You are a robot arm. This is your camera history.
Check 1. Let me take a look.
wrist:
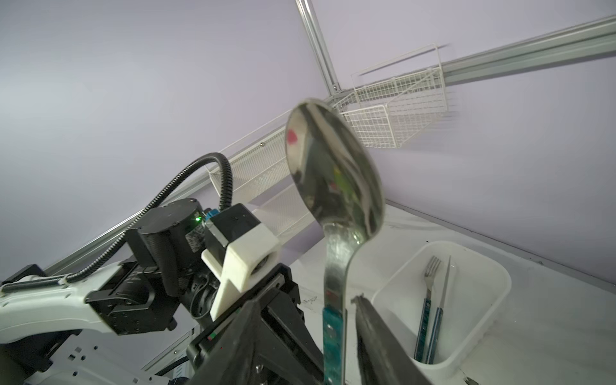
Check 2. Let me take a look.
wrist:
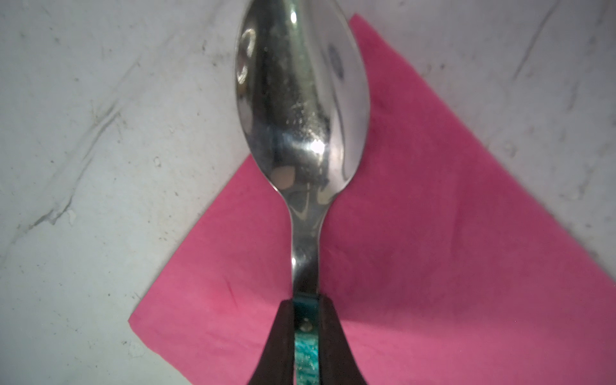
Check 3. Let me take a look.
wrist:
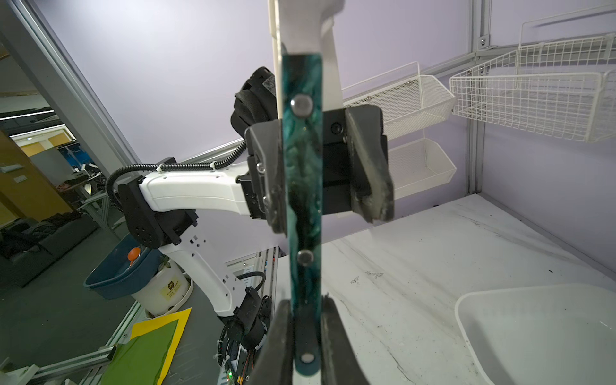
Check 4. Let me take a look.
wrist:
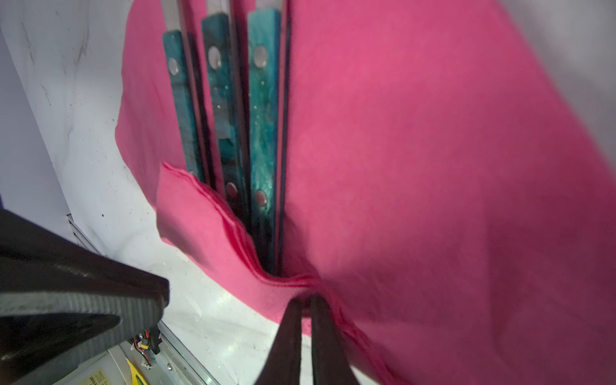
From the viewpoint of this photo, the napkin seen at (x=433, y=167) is 0.05 m away.
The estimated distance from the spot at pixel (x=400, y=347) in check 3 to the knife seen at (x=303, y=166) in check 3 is 0.52 m.
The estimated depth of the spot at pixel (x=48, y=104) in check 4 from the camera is 0.30 m.
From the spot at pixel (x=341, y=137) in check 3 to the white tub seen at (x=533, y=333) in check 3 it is 0.52 m.
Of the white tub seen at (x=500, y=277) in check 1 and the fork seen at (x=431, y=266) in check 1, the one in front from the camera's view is the white tub.
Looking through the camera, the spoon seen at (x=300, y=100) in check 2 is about 0.07 m away.
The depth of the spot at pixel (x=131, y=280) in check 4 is 0.10 m.
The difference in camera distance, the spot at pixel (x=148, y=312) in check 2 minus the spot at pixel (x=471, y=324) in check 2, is 0.04 m.
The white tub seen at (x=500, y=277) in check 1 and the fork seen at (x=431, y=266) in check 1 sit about 0.13 m from each other.
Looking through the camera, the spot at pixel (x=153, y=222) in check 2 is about 0.11 m away.
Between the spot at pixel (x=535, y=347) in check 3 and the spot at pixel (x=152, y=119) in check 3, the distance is 0.96 m.
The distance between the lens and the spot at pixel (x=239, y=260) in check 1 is 0.13 m.
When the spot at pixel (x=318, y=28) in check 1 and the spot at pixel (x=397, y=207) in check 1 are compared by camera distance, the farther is the spot at pixel (x=397, y=207) in check 1.
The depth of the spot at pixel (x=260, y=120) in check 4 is 0.08 m.
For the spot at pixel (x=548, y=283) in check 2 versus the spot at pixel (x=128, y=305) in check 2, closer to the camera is the spot at pixel (x=548, y=283) in check 2.
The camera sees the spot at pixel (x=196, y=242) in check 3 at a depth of 0.41 m.
